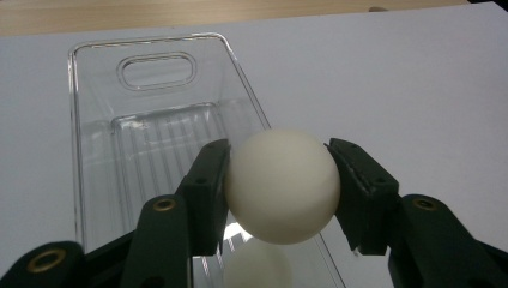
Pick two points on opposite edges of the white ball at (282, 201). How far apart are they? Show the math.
Actual span ≈ 3.4 cm
Endpoints: (282, 130), (282, 243)
Apparent span = 243 − 130 = 113 px
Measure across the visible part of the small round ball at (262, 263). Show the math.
Actual span ≈ 3.7 cm
Endpoints: (225, 263), (289, 263)
Apparent span = 289 − 225 = 64 px
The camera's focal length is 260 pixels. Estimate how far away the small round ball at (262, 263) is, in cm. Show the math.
Distance = focal length × actual span ÷ apparent span = 260 × 3.7 ÷ 64 = 15.0 cm
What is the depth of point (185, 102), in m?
0.238
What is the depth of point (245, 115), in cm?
24.3
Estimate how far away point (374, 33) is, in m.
0.362
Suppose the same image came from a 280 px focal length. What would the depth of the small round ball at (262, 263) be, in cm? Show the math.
Distance = focal length × actual span ÷ apparent span = 280 × 3.7 ÷ 64 = 16.2 cm
